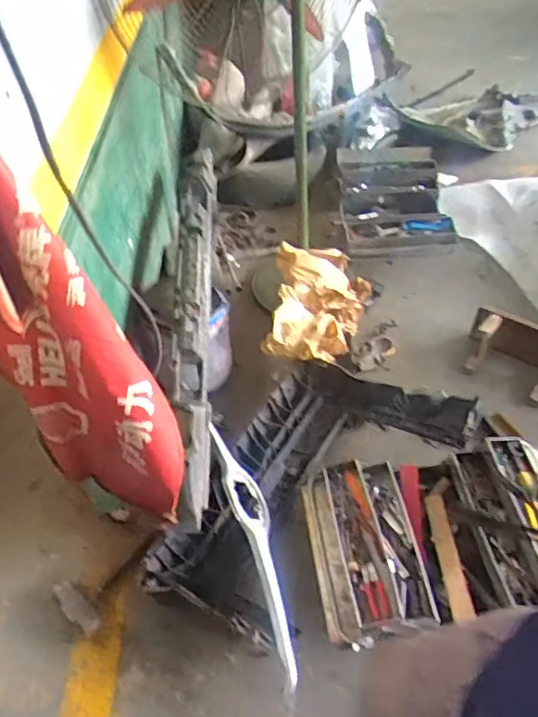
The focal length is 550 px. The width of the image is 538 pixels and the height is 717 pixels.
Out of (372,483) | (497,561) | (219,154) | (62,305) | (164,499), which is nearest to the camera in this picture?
(62,305)

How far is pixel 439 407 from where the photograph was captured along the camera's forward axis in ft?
5.218

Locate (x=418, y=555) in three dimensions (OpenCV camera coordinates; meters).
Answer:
(0.363, 0.479, 1.341)

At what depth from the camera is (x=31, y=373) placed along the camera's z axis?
91.7cm

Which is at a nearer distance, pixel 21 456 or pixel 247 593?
pixel 247 593

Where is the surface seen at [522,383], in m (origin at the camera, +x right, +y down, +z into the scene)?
(0.869, 0.087, 1.882)

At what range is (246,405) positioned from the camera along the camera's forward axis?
189.2 cm

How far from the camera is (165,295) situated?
1.669 meters

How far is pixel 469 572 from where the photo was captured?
1.318m

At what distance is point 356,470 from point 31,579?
90.7 cm

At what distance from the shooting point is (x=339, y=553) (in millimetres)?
1336

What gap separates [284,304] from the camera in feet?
5.289

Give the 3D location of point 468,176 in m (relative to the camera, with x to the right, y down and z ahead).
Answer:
(0.965, -0.882, 2.658)

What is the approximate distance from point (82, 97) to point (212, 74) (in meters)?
1.500

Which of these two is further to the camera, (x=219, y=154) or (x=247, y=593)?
(x=219, y=154)

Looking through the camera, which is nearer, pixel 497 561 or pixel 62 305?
pixel 62 305

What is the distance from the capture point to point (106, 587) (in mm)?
1427

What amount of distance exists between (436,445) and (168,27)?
183.5 centimetres

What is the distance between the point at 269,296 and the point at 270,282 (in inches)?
2.37

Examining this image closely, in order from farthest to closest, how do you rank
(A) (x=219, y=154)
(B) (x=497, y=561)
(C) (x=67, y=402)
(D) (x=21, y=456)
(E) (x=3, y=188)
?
(A) (x=219, y=154) → (D) (x=21, y=456) → (B) (x=497, y=561) → (C) (x=67, y=402) → (E) (x=3, y=188)

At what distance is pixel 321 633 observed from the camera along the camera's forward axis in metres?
1.295

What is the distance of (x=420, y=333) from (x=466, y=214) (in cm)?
68.1

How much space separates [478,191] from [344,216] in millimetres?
622
